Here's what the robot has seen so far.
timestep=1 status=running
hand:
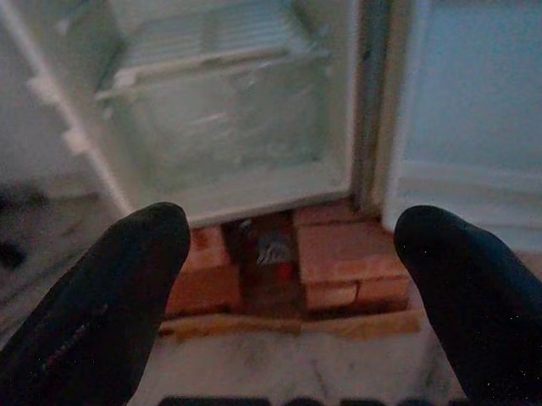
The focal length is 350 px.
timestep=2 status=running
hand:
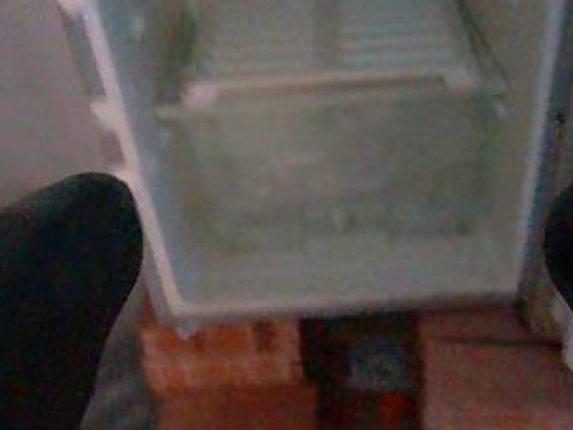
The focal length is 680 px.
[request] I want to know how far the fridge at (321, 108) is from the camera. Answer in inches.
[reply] Maybe 29.3 in.
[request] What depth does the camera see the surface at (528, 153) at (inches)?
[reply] Depth: 25.7 in.
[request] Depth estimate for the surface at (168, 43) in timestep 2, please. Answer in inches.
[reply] Around 30.3 in.
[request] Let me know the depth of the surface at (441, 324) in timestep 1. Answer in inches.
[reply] Roughly 3.3 in from the viewpoint.
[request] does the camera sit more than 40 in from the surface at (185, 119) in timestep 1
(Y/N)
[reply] N
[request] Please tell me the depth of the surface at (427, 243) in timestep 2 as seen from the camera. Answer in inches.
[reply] Its depth is about 33.1 in.
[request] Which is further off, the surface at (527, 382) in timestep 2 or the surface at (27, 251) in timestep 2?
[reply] The surface at (527, 382) in timestep 2, it's more distant.
